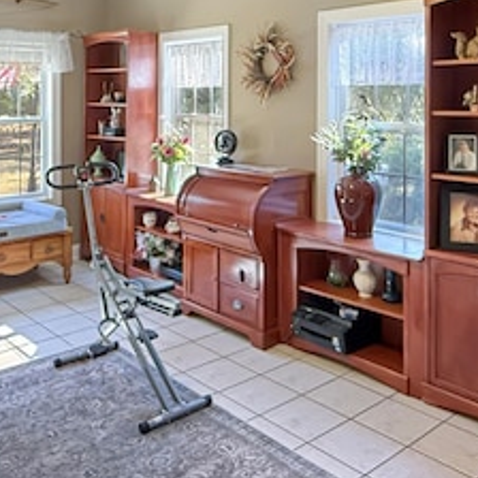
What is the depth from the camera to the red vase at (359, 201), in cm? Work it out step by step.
Edge pixels: (356, 171), (356, 239)
Actual size across the line of sight ≈ 39.5 cm
Size in pixels = 239 - 171 = 68 px
Focal length ≈ 630 px
Distance from the camera = focal length · actual size / size in pixels = 630 · 39.5 / 68 = 366.0 cm
